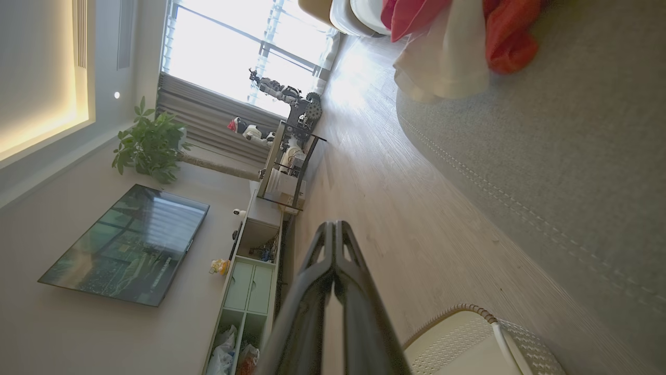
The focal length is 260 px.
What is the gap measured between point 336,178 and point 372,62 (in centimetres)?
84.7

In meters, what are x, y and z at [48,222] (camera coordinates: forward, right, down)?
(1.997, -2.278, 0.284)

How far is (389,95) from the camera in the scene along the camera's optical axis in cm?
132.5

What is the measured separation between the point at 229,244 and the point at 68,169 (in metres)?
1.778

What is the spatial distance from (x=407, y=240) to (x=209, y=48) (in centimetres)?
380.8

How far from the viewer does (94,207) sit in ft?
7.410

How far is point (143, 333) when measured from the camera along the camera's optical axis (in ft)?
5.344

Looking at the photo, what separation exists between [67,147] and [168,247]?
5.740ft

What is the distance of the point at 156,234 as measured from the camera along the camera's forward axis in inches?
86.47

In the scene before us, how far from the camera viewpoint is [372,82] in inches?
64.52

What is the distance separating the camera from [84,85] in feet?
8.666

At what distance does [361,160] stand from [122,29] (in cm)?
346.0

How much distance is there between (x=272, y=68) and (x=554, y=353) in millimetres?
3936

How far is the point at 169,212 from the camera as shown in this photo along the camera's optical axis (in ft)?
8.024

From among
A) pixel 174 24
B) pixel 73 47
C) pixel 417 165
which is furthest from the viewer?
pixel 174 24

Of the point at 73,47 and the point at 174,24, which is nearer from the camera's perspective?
the point at 73,47

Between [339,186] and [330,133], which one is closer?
[339,186]

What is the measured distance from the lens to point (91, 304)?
1.644 m

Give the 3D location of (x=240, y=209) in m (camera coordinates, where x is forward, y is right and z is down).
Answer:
(2.887, -1.013, 0.256)

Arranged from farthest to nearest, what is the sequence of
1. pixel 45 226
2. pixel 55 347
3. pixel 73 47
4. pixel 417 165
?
pixel 73 47 → pixel 45 226 → pixel 55 347 → pixel 417 165

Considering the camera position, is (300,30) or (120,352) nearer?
(120,352)

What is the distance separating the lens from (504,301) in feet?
1.600

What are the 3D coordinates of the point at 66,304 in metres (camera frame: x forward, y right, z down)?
(1.591, -1.698, 0.754)
